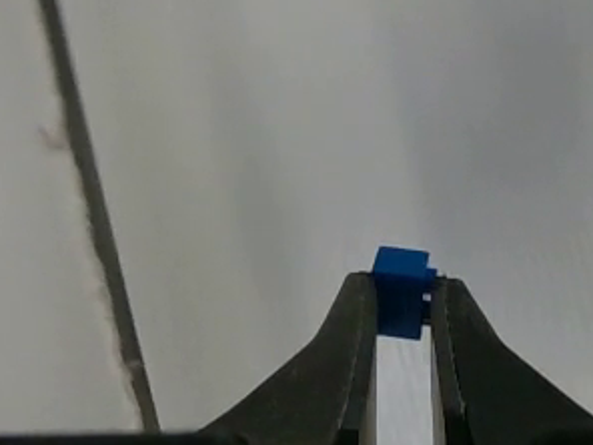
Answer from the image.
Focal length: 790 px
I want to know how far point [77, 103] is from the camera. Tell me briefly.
About 35.6 centimetres.
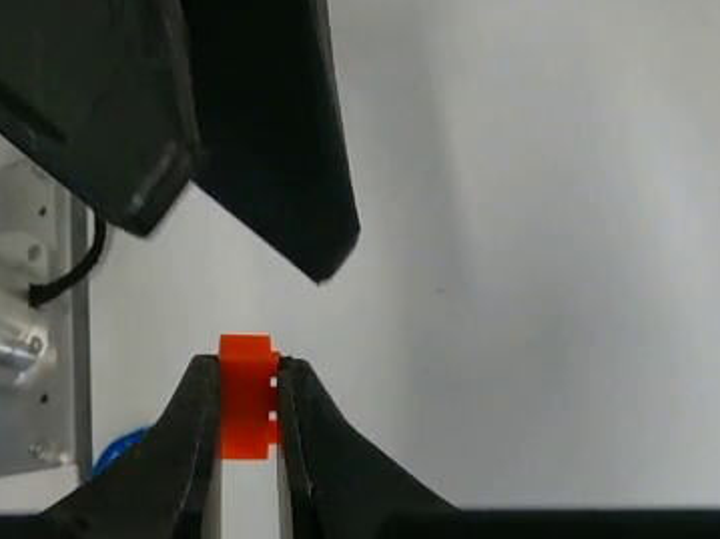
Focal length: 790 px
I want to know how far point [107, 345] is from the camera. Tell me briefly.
About 44.9 centimetres.
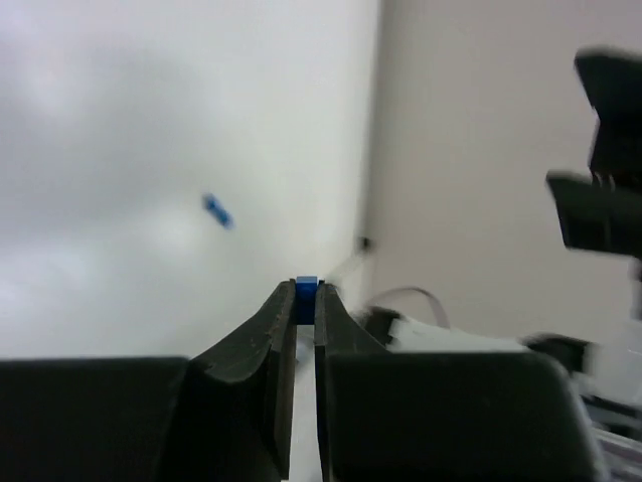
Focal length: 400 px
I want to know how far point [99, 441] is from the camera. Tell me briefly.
About 3.0 centimetres.
